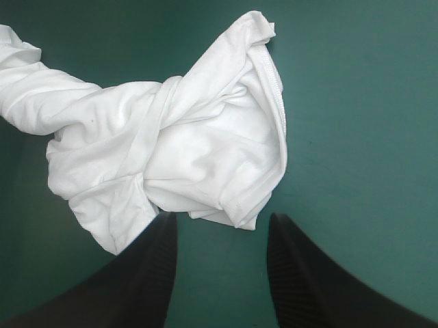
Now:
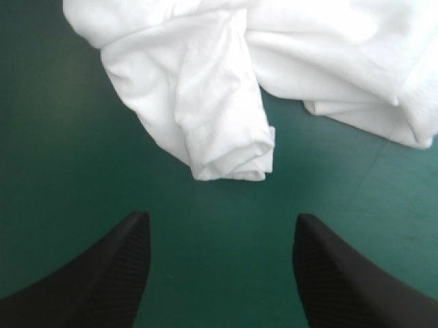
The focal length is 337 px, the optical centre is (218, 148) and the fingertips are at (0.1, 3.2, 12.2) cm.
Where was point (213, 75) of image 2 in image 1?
[127, 207]
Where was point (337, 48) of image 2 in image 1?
[186, 186]
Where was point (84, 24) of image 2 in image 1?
[58, 189]
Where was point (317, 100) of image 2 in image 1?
[190, 210]
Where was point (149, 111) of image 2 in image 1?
[97, 229]
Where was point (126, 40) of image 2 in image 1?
[81, 194]
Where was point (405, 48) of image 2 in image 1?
[214, 183]
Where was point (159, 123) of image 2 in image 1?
[103, 235]
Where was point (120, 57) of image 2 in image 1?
[78, 203]
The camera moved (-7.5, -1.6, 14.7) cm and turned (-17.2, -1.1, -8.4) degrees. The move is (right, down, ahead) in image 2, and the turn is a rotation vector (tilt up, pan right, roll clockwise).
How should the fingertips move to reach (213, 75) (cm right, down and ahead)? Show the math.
Match in image 1: (127, 207)
Lens distortion: small
Without the rotation = (127, 207) rotated by (17.2, 1.1, 8.4) degrees = (134, 92)
Disparity in x = 134 - 213 = -79 px
Pixels from centre = 134 - 218 = -84 px
Depth = (focal length × move right - pixels from centre × move ahead) / disparity = (337 × (-7.5) - (-84) × 14.7) / (-79) = (-2527.5 - (-1234.8)) / (-79) = -1292.7 / (-79) = 16.4 cm
Right of the camera = (x - centre x) × depth / focal length = (213 - 218) × 16.4 / 337 = -0.2 cm
Down from the camera = (y - centre y) × depth / focal length = (75 - 148) × 16.4 / 337 = -3.6 cm
From the fingertips = (right, down, depth) - fingertips = (-0.2, -3.6, 16.4) - (0.1, 3.2, 12.2) = (-0.3, -6.8, 4.2) cm
Between the fingers? no
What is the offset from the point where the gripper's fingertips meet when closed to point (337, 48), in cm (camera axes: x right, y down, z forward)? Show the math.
Match in image 1: (186, 186)
Lens distortion: small
Without the rotation = (186, 186) rotated by (17.2, 1.1, 8.4) degrees = (194, 80)
Disparity in x = 194 - 337 = -143 px
Pixels from centre = 194 - 218 = -24 px
Depth = (focal length × move right - pixels from centre × move ahead) / disparity = (337 × (-7.5) - (-24) × 14.7) / (-143) = (-2527.5 - (-352.8)) / (-143) = -2174.7 / (-143) = 15.2 cm
Right of the camera = (x - centre x) × depth / focal length = (337 - 218) × 15.2 / 337 = 5.4 cm
Down from the camera = (y - centre y) × depth / focal length = (48 - 148) × 15.2 / 337 = -4.5 cm
From the fingertips = (right, down, depth) - fingertips = (5.4, -4.5, 15.2) - (0.1, 3.2, 12.2) = (5.3, -7.7, 3.0) cm
Between the fingers? no
